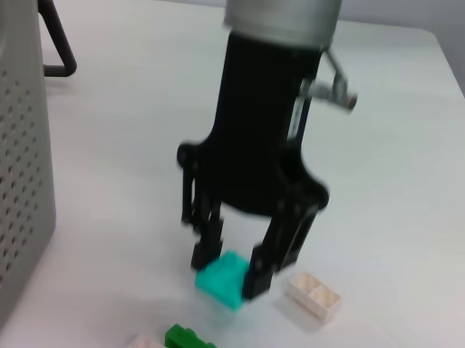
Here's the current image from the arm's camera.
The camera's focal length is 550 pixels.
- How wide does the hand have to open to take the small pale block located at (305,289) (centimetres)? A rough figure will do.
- 2 cm
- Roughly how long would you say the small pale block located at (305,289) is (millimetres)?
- 33 mm
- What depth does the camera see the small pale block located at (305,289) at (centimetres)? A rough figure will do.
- 34 cm
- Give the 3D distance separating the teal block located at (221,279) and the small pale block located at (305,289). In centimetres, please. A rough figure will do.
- 5 cm
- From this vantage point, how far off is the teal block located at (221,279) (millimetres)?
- 319 mm
